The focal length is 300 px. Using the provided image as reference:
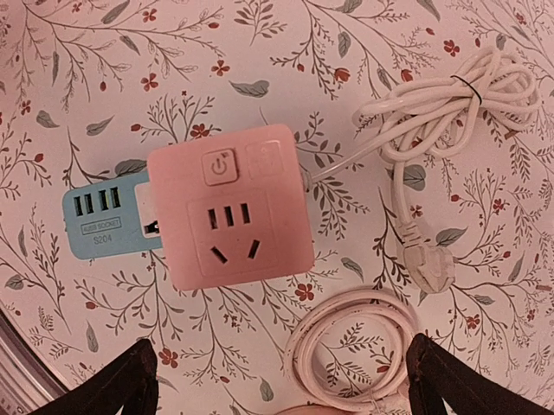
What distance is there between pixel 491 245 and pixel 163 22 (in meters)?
0.33

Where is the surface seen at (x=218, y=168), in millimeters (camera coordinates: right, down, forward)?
(-22, -14, 107)

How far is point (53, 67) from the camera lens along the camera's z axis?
188mm

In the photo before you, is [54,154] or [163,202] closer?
[163,202]

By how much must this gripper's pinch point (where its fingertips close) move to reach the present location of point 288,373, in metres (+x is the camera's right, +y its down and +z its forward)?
(0.007, 0.076, 0.109)

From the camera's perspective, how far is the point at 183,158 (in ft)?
0.35

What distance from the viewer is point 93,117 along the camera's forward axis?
19.3cm

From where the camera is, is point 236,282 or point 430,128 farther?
point 430,128

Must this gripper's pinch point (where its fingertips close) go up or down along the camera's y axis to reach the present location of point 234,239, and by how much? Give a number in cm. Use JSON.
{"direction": "up", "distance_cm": 4.0}

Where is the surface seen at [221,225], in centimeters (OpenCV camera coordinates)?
(-2.2, 0.7, 11.1)

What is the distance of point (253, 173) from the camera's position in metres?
0.11

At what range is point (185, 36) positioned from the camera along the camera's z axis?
0.631 feet

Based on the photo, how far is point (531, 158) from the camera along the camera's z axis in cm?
20.7

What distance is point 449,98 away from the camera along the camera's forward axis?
0.18 metres

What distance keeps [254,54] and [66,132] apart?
16.3cm

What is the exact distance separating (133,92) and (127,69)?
0.02 metres

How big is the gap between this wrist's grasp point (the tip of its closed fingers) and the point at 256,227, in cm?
4.9

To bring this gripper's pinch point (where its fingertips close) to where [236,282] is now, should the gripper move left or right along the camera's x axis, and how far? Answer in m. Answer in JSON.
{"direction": "left", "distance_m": 0.018}

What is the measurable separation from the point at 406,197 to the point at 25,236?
321mm

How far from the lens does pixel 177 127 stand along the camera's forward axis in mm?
196

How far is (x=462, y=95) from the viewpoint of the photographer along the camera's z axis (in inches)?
6.95

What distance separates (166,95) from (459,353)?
1.084 feet

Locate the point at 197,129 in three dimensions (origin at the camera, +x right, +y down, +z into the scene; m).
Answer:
(-0.056, -0.054, 0.197)

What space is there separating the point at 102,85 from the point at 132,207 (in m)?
0.11

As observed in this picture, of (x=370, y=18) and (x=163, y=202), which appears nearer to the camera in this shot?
(x=163, y=202)
